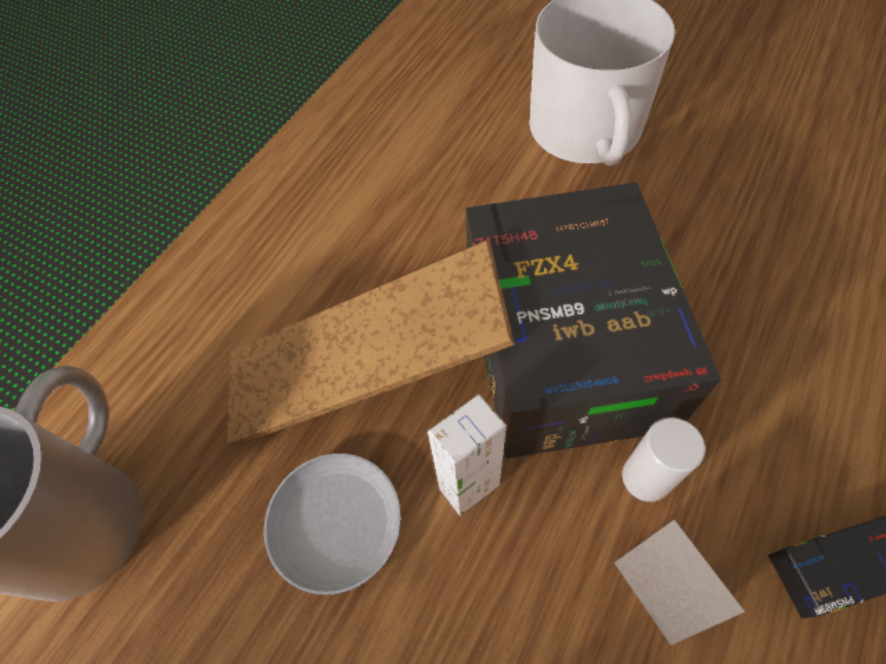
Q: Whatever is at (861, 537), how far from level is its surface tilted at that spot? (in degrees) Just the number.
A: 0
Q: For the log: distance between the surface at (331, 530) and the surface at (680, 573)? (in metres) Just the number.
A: 0.175
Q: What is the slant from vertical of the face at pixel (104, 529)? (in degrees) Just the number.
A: 0
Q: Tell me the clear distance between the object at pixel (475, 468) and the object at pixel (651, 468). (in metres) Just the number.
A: 0.068
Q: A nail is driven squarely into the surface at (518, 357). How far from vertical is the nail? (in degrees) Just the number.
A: 0
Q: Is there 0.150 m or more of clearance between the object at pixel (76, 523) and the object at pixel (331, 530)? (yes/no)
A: No
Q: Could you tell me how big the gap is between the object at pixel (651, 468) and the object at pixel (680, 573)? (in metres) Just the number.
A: 0.021
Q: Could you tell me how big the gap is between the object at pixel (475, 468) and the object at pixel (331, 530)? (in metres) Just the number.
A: 0.023
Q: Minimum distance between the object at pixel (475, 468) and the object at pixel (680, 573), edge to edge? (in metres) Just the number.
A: 0.070
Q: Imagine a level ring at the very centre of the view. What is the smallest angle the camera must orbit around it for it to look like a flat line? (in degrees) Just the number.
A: 60
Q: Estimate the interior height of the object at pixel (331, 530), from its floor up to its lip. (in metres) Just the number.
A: 0.010
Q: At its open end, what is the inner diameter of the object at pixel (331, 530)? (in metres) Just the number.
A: 0.070
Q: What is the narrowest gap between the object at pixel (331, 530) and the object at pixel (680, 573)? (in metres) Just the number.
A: 0.112
